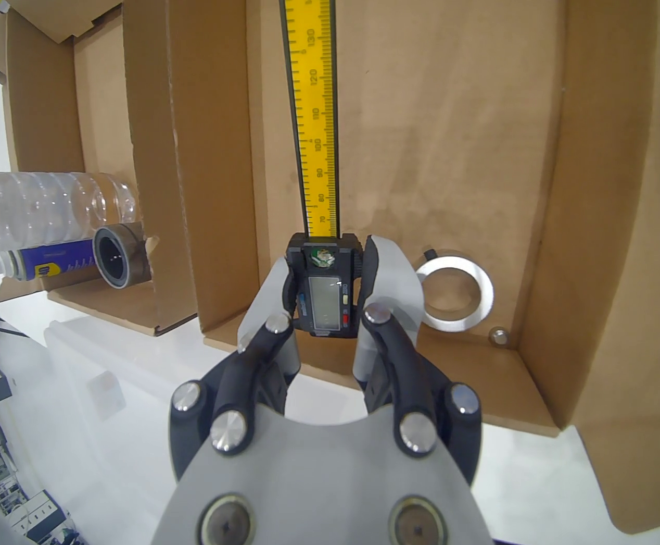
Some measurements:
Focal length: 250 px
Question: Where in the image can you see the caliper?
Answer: (316, 155)

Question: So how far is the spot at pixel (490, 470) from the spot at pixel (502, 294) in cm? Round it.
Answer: Around 15cm.

